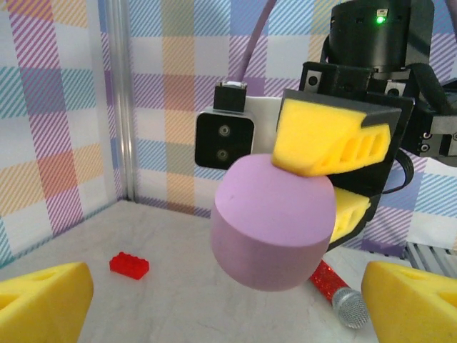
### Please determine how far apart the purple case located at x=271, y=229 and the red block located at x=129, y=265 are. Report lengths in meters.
about 0.469 metres

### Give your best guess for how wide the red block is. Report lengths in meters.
about 0.035 metres

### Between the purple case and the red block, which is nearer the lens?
the purple case

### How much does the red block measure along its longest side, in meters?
about 0.071 metres

